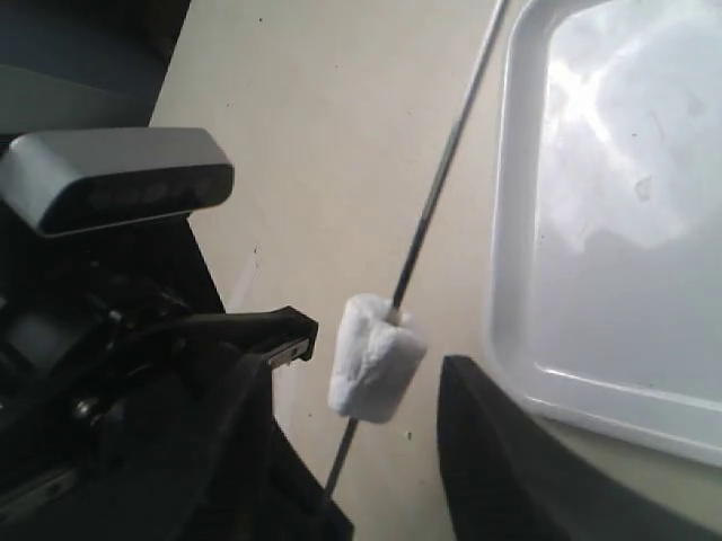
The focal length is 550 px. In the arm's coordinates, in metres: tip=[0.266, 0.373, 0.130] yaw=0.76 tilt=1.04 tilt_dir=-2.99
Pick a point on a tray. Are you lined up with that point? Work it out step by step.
Tray: pixel (602, 321)
Where the gripper would land, going straight down: (669, 378)
Error right in the image ≈ -0.025 m
Error up in the image ≈ 0.020 m
Image right, in the arm's axes = (cos(yaw), sin(yaw)) = (cos(0.76), sin(0.76)) = (0.725, 0.689)
Image up, in the arm's axes = (-sin(yaw), cos(yaw)) = (-0.689, 0.725)
Move = error right * image right + error up * image up = -0.025 * (0.725, 0.689) + 0.020 * (-0.689, 0.725) = (-0.032, -0.003) m
New position = tip + move = (0.266, 0.373) + (-0.032, -0.003) = (0.234, 0.370) m
Length of the move = sqrt((-0.032)^2 + (-0.003)^2) = 0.032 m
Lined up (within 0.02 m)? 0.032 >= 0.02, so no
